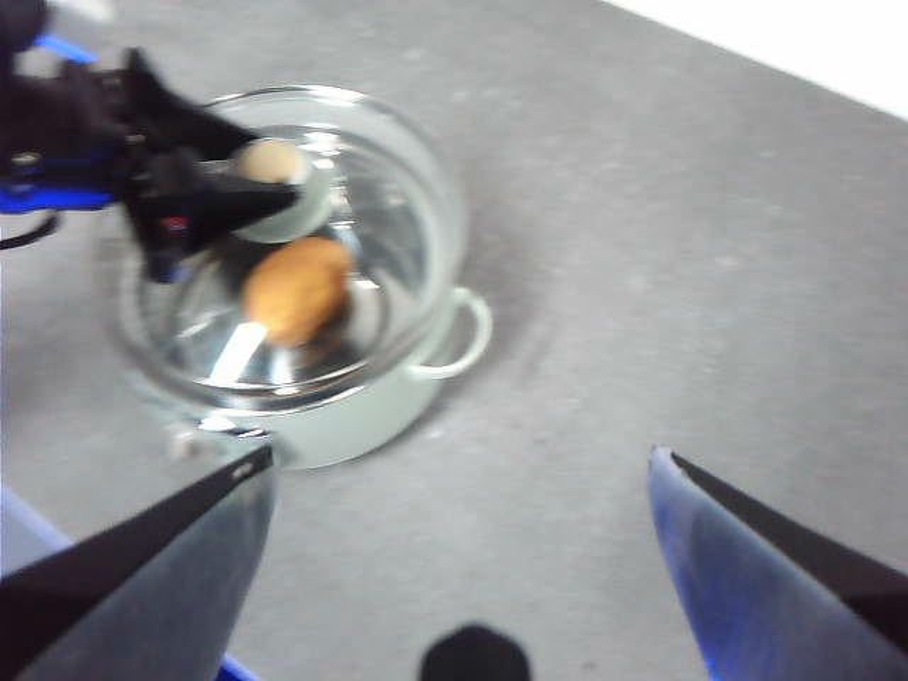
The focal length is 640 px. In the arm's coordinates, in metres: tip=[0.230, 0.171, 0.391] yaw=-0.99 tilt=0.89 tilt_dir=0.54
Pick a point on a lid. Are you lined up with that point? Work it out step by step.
Lid: pixel (383, 197)
Going straight down, the gripper lands at: (433, 636)
Error right in the image ≈ -0.049 m
Error up in the image ≈ 0.295 m
Image right, in the arm's axes = (cos(yaw), sin(yaw)) = (cos(-0.99), sin(-0.99)) = (0.549, -0.836)
Image up, in the arm's axes = (-sin(yaw), cos(yaw)) = (0.836, 0.549)
Move = error right * image right + error up * image up = -0.049 * (0.549, -0.836) + 0.295 * (0.836, 0.549) = (0.220, 0.203) m
New position = tip + move = (0.230, 0.171) + (0.220, 0.203) = (0.450, 0.374) m
Distance to move = sqrt(0.220^2 + 0.203^2) = 0.299 m
Lined up (within 0.02 m)? 0.299 >= 0.02, so no
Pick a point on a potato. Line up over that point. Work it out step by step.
Potato: pixel (294, 290)
Going straight down, the gripper lands at: (433, 636)
Error right in the image ≈ -0.109 m
Error up in the image ≈ 0.220 m
Image right, in the arm's axes = (cos(yaw), sin(yaw)) = (cos(-0.99), sin(-0.99)) = (0.549, -0.836)
Image up, in the arm's axes = (-sin(yaw), cos(yaw)) = (0.836, 0.549)
Move = error right * image right + error up * image up = -0.109 * (0.549, -0.836) + 0.220 * (0.836, 0.549) = (0.124, 0.212) m
New position = tip + move = (0.230, 0.171) + (0.124, 0.212) = (0.354, 0.383) m
Distance to move = sqrt(0.124^2 + 0.212^2) = 0.246 m
Already lined up (within 0.02 m)? 0.246 >= 0.02, so no
